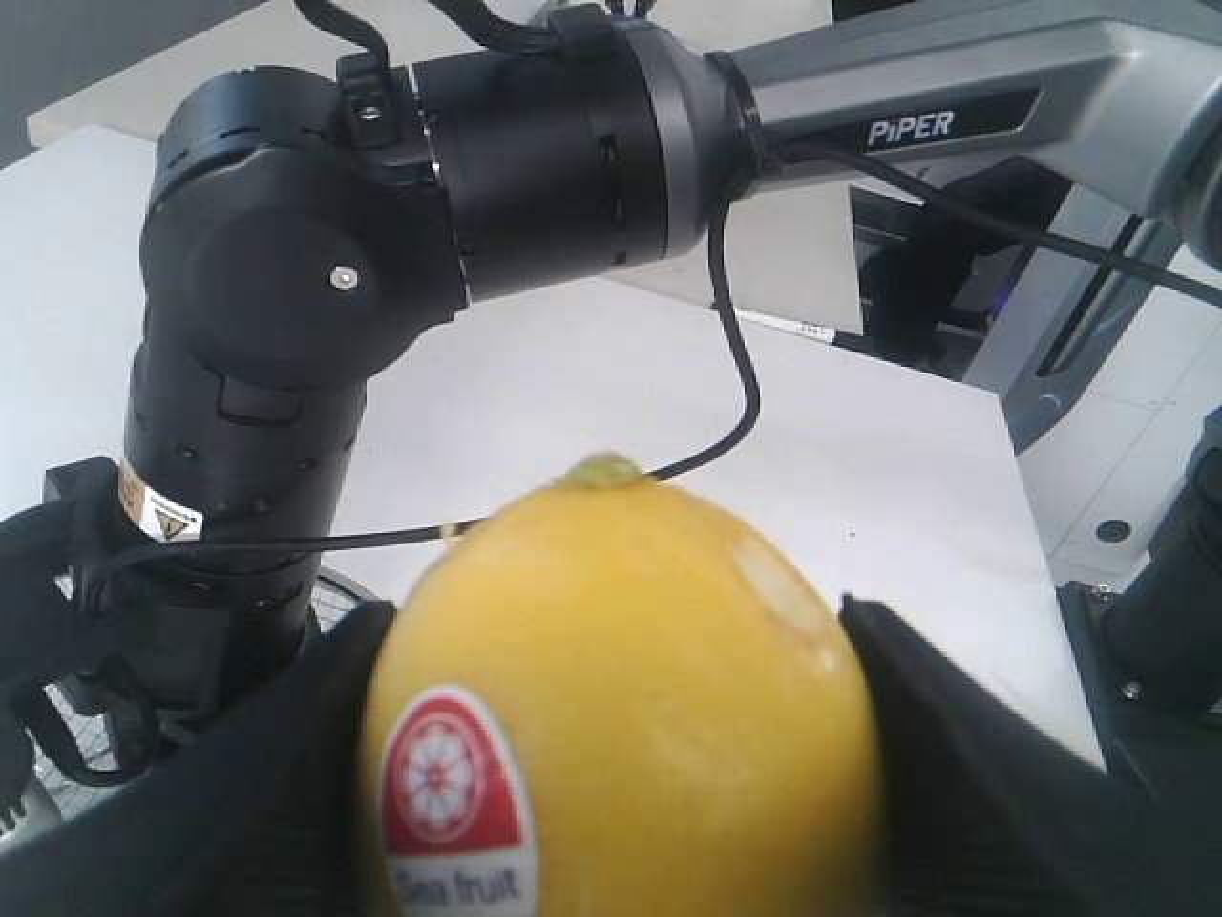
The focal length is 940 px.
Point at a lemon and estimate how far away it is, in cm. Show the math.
Location: (631, 650)
Opposite edges: (371, 685), (865, 685)
Size in pixels = 865 - 371 = 494 px
Actual size ≈ 4.9 cm
Depth = focal length × actual size / size in pixels = 940 × 4.9 / 494 = 9.3 cm
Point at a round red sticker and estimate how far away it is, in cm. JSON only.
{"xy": [455, 786], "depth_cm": 8.3}
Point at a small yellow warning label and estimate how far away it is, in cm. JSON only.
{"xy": [153, 505], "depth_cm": 26.1}
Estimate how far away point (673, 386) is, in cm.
62.4
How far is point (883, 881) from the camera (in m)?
0.094
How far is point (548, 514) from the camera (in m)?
0.099
